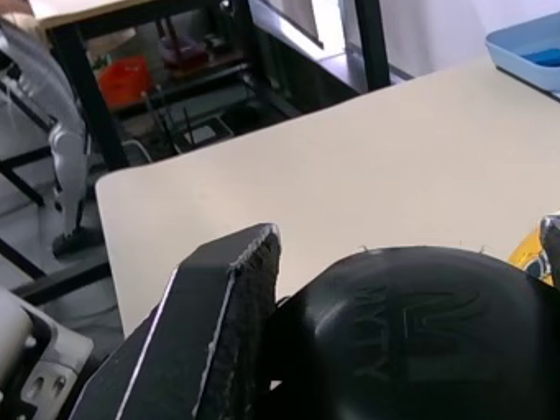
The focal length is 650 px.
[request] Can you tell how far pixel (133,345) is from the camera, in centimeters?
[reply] 6.9 cm
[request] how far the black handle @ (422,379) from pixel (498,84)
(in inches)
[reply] 32.1 in
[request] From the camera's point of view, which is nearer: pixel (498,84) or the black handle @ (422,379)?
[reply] The black handle @ (422,379)
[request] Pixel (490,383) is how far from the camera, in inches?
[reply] 2.7 in
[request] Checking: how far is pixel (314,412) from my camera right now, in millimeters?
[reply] 74 mm
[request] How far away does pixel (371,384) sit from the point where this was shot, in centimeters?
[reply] 7.1 cm
